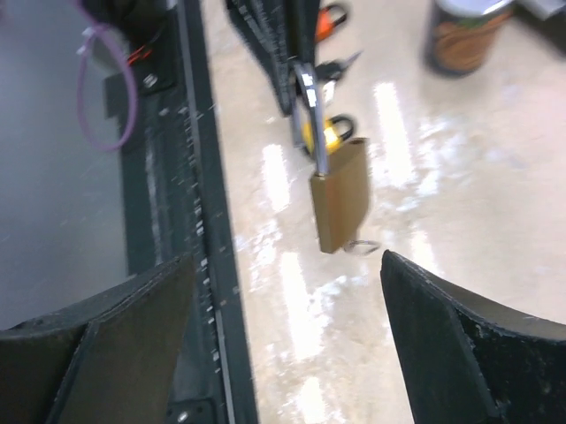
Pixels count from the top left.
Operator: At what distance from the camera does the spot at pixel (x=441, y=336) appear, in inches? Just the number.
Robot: 3.5
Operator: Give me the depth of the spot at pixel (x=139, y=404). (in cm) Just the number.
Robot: 9.6
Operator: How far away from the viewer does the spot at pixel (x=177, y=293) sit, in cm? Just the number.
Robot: 12.7
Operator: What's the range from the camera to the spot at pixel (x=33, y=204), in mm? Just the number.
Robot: 510
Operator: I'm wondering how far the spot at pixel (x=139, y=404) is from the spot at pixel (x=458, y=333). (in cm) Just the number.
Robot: 8.7
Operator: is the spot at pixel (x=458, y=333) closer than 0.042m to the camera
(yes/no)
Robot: no
